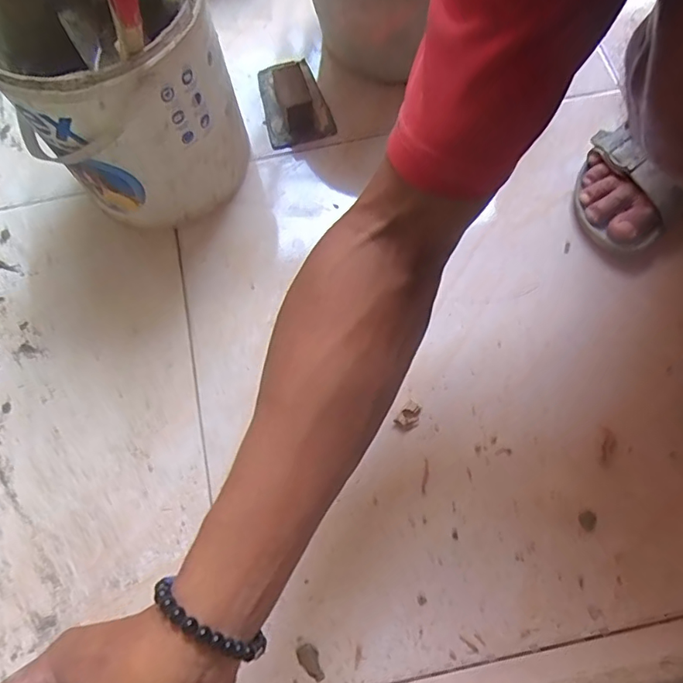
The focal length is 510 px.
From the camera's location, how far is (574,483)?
42.5cm

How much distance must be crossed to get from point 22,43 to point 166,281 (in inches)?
9.08

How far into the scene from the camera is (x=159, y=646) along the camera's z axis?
23.7 cm

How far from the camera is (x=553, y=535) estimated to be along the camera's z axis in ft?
1.364

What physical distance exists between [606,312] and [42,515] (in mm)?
536

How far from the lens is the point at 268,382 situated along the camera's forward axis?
29.8cm

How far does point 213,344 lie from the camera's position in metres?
0.480

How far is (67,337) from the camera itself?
0.483m

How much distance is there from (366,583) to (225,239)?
34.2 centimetres

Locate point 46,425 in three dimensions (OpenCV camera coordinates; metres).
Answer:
(-0.265, 0.075, 0.457)

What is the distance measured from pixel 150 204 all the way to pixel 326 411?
0.304 metres

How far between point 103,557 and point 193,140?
0.358 meters

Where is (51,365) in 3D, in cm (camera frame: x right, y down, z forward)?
(-27.0, 2.2, 47.5)

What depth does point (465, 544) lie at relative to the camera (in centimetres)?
41.7

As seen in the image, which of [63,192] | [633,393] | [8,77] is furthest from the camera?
[63,192]

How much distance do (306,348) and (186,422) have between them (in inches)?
8.60

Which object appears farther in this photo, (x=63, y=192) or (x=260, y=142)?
(x=260, y=142)

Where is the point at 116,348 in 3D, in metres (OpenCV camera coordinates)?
(-0.210, 0.006, 0.477)

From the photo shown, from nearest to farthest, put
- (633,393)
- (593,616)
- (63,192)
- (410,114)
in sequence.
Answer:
(410,114) → (593,616) → (633,393) → (63,192)

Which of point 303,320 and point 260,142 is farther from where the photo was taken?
point 260,142

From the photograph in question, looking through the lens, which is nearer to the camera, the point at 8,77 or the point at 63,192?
the point at 8,77

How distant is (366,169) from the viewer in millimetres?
536

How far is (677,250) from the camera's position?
0.483 metres
